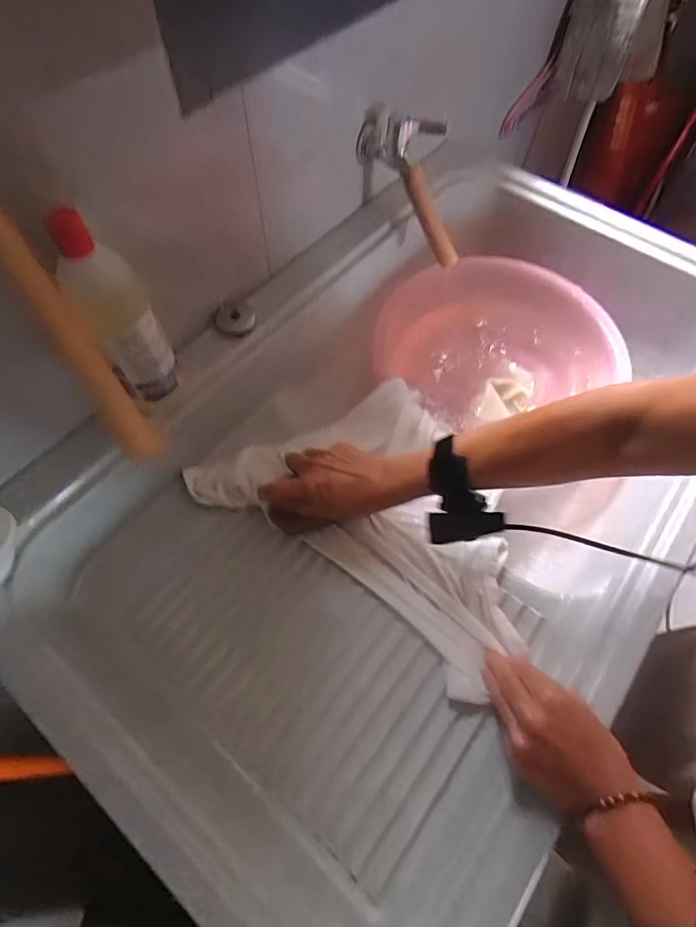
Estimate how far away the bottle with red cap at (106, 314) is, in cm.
40.4
